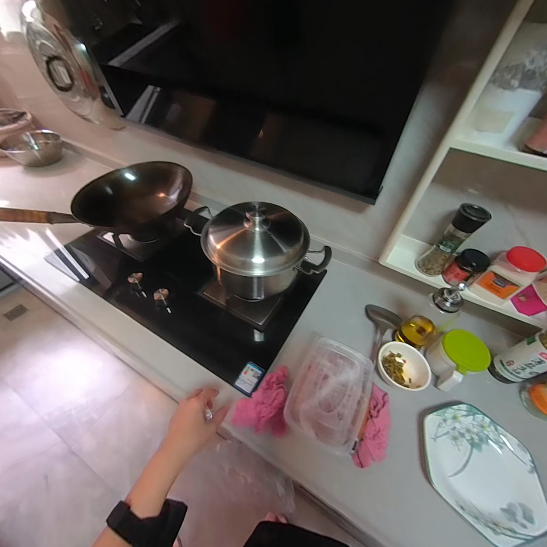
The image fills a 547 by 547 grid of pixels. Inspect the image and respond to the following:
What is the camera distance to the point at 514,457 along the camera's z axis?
1.594ft

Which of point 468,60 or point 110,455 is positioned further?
point 110,455

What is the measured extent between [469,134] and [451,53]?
0.666 feet

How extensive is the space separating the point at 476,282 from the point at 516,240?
128 mm

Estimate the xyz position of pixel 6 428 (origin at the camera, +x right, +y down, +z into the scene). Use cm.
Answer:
(-133.5, 77.6, 121.4)

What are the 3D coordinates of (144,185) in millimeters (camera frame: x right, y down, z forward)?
(-442, -301, 829)

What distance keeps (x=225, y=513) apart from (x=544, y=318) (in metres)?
1.406

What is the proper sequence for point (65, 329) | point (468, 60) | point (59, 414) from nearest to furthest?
point (468, 60), point (59, 414), point (65, 329)

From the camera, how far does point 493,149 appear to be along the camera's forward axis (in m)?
0.408

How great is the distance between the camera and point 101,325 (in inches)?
25.82

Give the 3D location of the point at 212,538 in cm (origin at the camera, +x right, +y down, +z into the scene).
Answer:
(-25.9, 113.0, 103.4)

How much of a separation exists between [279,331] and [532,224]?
704mm

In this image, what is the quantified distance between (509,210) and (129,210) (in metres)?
1.071

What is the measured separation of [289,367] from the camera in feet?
1.995

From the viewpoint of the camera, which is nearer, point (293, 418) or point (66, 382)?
point (293, 418)

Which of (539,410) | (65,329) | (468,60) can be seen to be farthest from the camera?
(65,329)

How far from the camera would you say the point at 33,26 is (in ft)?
2.596

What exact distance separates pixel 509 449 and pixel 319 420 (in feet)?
1.317

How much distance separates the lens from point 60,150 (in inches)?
51.00

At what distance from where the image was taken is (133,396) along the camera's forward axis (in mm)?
1341

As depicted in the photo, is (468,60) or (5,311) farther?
(5,311)

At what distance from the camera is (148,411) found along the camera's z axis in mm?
1307

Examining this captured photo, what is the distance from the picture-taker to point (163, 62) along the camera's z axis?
174.4 cm
